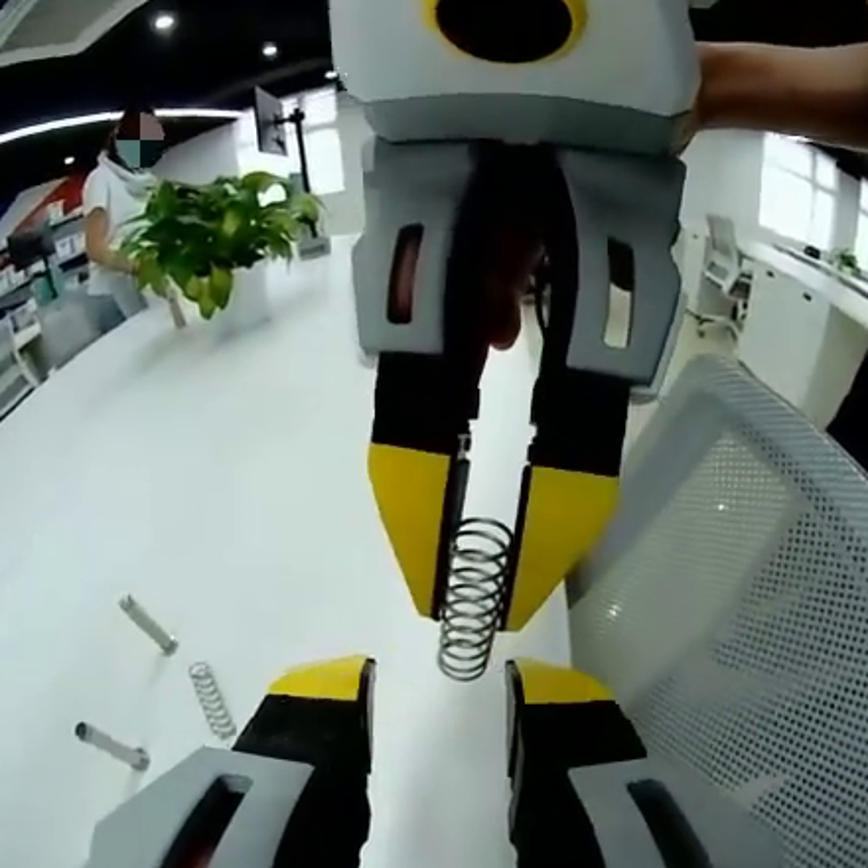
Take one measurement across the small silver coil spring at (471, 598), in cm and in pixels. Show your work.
True size ≈ 1.6 cm
Opposite edges: (445, 594), (503, 604)
Size in pixels = √((503 - 445)² + (604 - 594)²) = 59 px
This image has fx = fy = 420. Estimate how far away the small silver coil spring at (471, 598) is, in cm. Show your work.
Depth = focal length · true size / size in pixels = 420 · 1.6 / 59 = 11.4 cm
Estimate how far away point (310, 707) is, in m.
0.079
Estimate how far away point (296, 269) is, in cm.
111.5
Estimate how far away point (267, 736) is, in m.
0.066
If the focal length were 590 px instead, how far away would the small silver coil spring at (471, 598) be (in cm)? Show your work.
Depth = focal length · true size / size in pixels = 590 · 1.6 / 59 = 16.0 cm
